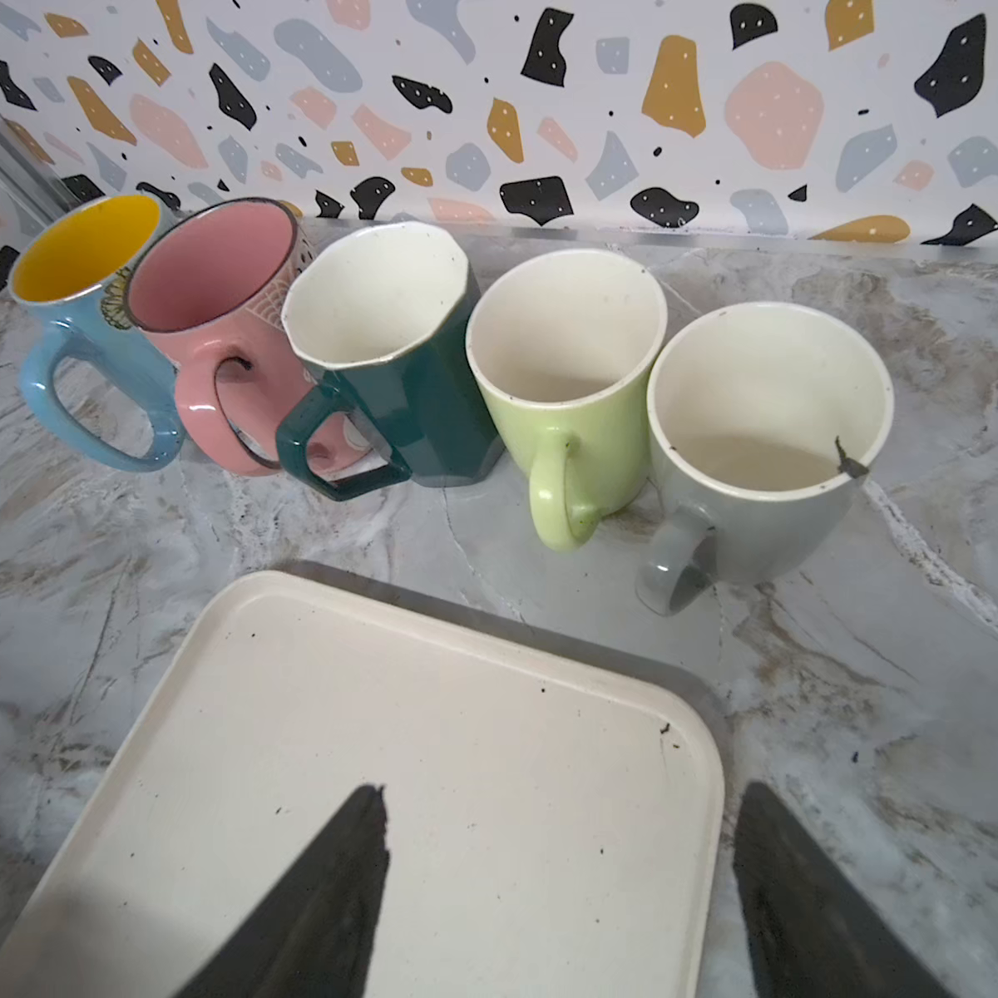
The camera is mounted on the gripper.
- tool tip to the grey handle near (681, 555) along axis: 0.09 meters
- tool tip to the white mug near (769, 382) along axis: 0.16 meters
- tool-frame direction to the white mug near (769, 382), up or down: Up
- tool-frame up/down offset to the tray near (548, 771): 0.12 meters down
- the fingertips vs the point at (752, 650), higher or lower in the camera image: Lower
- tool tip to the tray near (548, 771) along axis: 0.10 meters
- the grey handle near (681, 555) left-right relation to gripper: Right
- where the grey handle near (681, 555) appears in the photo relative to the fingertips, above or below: Above
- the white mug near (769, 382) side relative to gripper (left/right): Right
